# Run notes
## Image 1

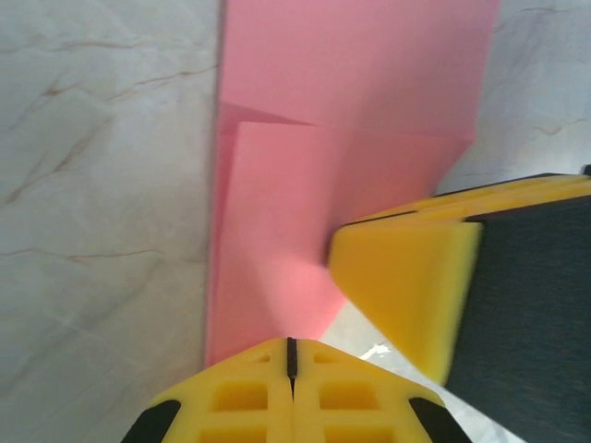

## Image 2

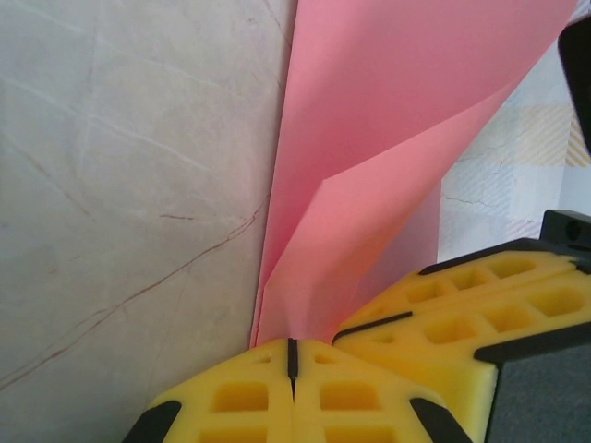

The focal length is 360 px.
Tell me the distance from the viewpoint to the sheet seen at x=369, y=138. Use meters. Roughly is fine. About 0.10 metres.
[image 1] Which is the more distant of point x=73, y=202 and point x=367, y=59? Point x=367, y=59.
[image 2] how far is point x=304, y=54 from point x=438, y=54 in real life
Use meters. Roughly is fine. About 0.05 metres.
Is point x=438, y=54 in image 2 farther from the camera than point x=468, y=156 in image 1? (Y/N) N.
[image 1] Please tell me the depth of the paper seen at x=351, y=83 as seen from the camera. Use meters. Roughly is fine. About 0.09 metres.
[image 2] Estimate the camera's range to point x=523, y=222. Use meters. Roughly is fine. About 0.32 metres.
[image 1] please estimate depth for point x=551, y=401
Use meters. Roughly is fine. About 0.07 metres.
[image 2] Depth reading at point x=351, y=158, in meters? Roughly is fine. About 0.10 metres.
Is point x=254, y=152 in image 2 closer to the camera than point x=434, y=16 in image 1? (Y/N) Y.
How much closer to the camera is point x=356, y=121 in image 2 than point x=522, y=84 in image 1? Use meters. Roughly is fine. 0.05 metres.
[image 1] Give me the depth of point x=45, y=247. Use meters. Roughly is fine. About 0.06 metres.
